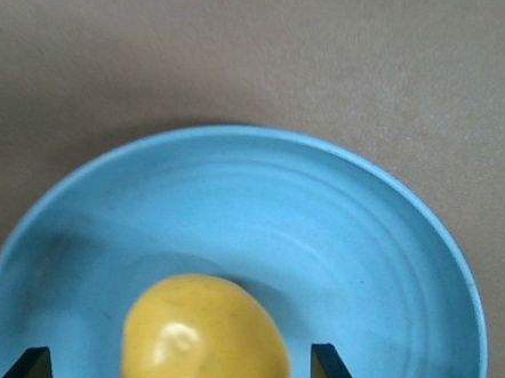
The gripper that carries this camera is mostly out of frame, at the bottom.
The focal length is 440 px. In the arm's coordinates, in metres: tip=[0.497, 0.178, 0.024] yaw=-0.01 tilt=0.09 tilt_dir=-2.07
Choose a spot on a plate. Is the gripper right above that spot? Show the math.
Plate: pixel (337, 243)
Where the gripper would land: (183, 370)
Offset right in the picture ≈ 0.061 m
Offset up in the picture ≈ 0.043 m
Picture right, in the arm's axes = (cos(yaw), sin(yaw)) = (cos(-0.01), sin(-0.01)) = (1.000, -0.010)
Picture up, in the arm's axes = (-sin(yaw), cos(yaw)) = (0.010, 1.000)
Move = offset right × picture right + offset up × picture up = 0.061 × (1.000, -0.010) + 0.043 × (0.010, 1.000) = (0.061, 0.042) m
New position = tip + move = (0.497, 0.178) + (0.061, 0.042) = (0.558, 0.220) m
Distance to move = √(0.061² + 0.042²) = 0.074 m
Lined up (within 0.02 m)? 0.074 ≥ 0.02, so no
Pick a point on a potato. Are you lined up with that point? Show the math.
Potato: pixel (200, 372)
Where the gripper would land: (183, 370)
Offset right in the picture ≈ 0.008 m
Offset up in the picture ≈ 0.013 m
Picture right, in the arm's axes = (cos(yaw), sin(yaw)) = (cos(-0.01), sin(-0.01)) = (1.000, -0.010)
Picture up, in the arm's axes = (-sin(yaw), cos(yaw)) = (0.010, 1.000)
Move = offset right × picture right + offset up × picture up = 0.008 × (1.000, -0.010) + 0.013 × (0.010, 1.000) = (0.008, 0.013) m
New position = tip + move = (0.497, 0.178) + (0.008, 0.013) = (0.505, 0.191) m
Distance to move = √(0.008² + 0.013²) = 0.015 m
Lined up (within 0.02 m)? 0.015 < 0.02, so yes
